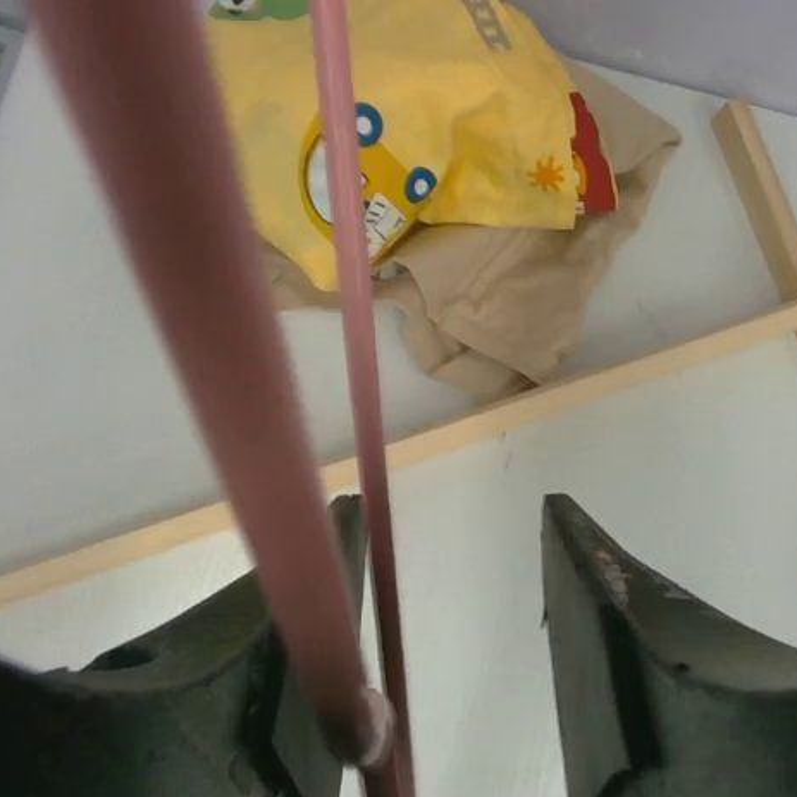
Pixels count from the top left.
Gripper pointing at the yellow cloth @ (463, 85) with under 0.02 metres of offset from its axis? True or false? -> False.
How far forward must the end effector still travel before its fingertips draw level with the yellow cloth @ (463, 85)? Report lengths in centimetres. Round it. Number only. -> 25
